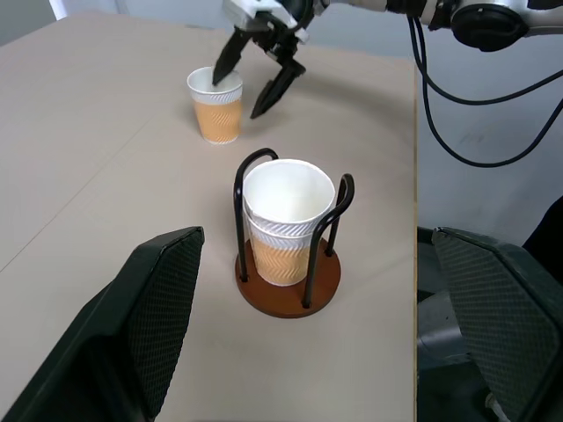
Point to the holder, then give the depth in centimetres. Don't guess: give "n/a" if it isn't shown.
<286, 302>, 31 centimetres
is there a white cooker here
no
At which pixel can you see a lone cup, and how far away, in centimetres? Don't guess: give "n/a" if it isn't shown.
<216, 105>, 43 centimetres
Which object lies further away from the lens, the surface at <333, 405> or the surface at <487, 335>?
the surface at <333, 405>
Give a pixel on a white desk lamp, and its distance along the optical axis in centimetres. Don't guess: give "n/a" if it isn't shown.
n/a
